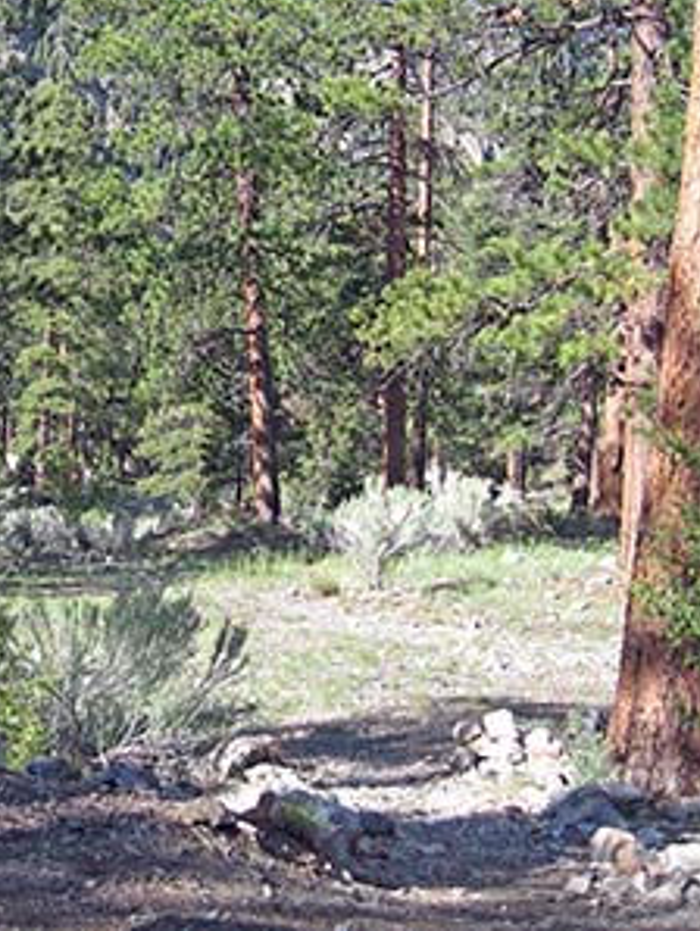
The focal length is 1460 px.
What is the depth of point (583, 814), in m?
5.59
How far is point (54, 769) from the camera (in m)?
5.03
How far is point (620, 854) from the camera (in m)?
4.86
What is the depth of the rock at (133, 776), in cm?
496.5
